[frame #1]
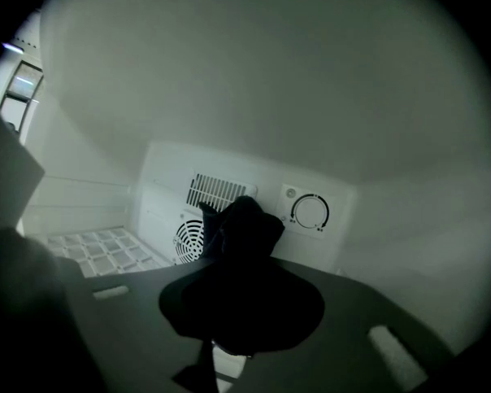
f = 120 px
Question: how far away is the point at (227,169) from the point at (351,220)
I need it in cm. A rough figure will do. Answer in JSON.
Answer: {"estimate_cm": 17}

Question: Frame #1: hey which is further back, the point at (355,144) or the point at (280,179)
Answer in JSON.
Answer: {"estimate": "point at (280,179)"}

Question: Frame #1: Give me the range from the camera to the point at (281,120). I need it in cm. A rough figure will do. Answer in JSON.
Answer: {"estimate_cm": 7}

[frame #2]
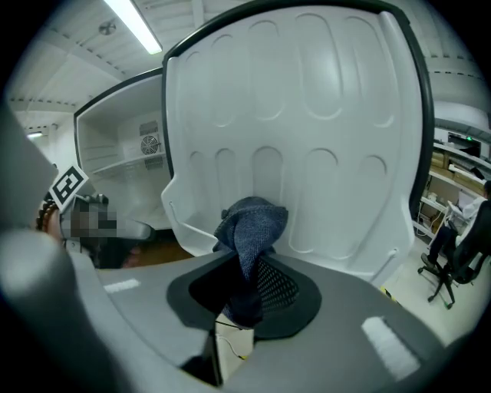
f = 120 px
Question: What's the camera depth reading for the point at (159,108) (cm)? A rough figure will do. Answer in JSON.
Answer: {"estimate_cm": 32}

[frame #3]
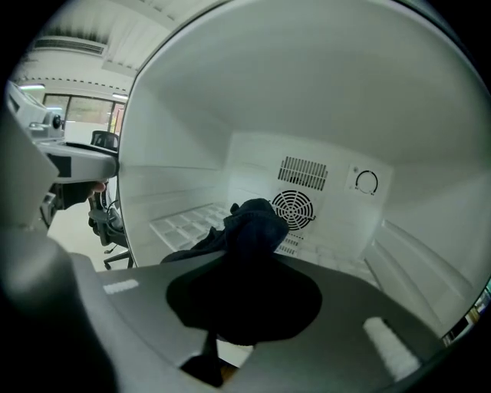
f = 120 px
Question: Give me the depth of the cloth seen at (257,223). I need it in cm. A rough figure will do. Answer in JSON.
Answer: {"estimate_cm": 10}

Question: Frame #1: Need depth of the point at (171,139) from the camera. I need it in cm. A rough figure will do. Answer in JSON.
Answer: {"estimate_cm": 16}

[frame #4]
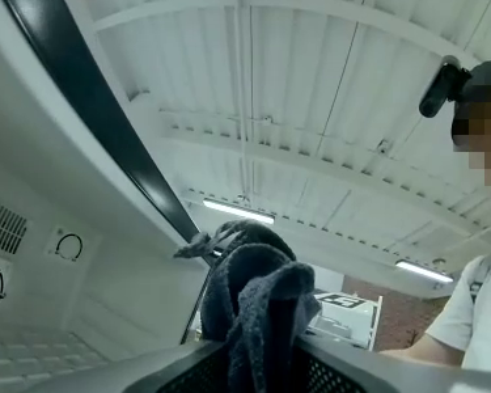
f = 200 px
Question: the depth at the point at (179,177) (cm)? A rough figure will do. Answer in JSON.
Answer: {"estimate_cm": 363}

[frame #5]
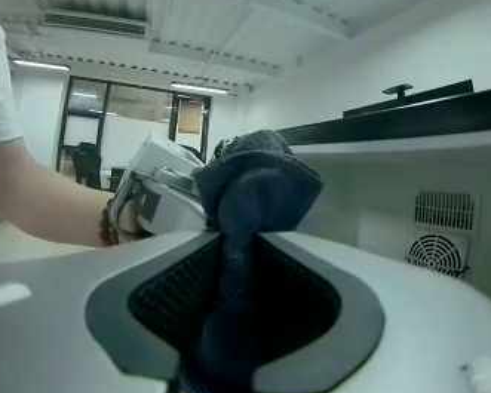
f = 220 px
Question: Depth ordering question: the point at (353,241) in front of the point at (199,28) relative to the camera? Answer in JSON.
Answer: {"estimate": true}

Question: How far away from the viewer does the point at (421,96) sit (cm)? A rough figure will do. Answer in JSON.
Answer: {"estimate_cm": 130}

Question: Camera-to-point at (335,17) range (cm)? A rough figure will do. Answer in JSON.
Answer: {"estimate_cm": 205}

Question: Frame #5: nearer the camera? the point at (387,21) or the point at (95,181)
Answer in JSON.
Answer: {"estimate": "point at (387,21)"}

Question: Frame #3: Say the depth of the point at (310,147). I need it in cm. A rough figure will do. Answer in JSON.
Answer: {"estimate_cm": 19}

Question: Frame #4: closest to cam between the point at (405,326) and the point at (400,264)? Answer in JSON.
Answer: {"estimate": "point at (400,264)"}

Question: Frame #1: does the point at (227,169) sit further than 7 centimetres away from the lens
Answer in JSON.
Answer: {"estimate": true}

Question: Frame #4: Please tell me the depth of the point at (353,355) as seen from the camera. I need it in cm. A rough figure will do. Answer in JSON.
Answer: {"estimate_cm": 6}

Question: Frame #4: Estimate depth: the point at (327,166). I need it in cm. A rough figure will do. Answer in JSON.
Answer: {"estimate_cm": 217}

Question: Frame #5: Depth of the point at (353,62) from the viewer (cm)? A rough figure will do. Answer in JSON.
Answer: {"estimate_cm": 230}

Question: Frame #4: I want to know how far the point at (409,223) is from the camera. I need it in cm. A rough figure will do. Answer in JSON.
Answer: {"estimate_cm": 223}

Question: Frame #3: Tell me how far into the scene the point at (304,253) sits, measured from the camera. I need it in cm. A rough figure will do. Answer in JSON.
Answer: {"estimate_cm": 17}

